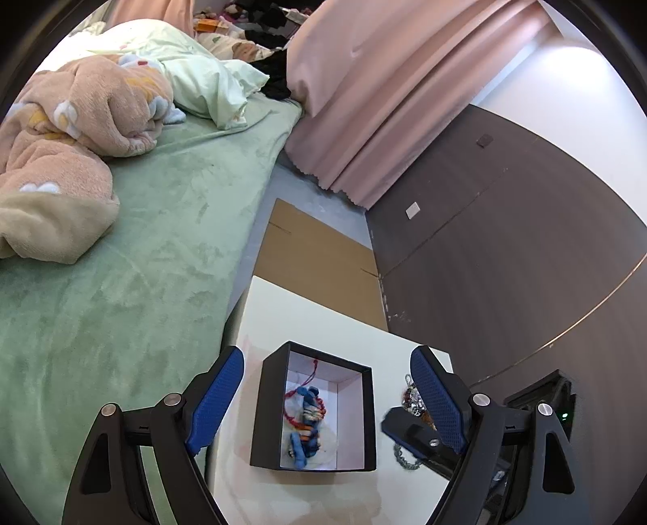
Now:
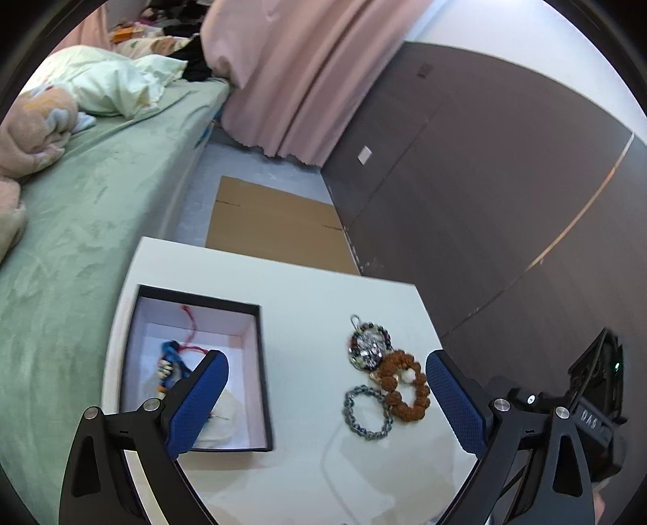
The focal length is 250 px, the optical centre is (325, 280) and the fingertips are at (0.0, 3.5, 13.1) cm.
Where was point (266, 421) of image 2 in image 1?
[368, 451]
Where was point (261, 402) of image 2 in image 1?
[364, 438]
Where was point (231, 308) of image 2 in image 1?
[347, 366]
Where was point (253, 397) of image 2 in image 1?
[349, 432]
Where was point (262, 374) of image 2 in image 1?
[369, 419]
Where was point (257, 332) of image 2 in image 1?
[363, 386]
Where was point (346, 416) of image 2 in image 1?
[396, 450]
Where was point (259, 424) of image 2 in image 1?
[359, 452]
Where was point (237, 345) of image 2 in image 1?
[333, 389]
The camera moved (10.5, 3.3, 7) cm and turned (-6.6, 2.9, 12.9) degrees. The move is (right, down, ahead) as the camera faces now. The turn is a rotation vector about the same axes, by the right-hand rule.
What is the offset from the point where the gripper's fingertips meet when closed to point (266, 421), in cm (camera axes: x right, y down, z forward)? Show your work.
Match in image 1: (368, 451)
Lens distortion: too large to triangulate
Estimated depth ~ 14.3 cm
Right of the camera ~ -3.9 cm
Down from the camera ~ 9.4 cm
From the fingertips = (right, down, depth) - fingertips = (-3.9, 9.4, 14.3) - (0.0, 3.5, 13.1) = (-3.9, 5.9, 1.2) cm
Between the fingers? no
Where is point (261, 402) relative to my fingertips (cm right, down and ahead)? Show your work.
Match in image 1: (364, 438)
Lens distortion: too large to triangulate
Estimated depth ~ 15.2 cm
Right of the camera ~ -4.4 cm
Down from the camera ~ 8.3 cm
From the fingertips = (right, down, depth) - fingertips = (-4.4, 8.3, 15.2) - (0.0, 3.5, 13.1) = (-4.4, 4.8, 2.1) cm
Between the fingers? no
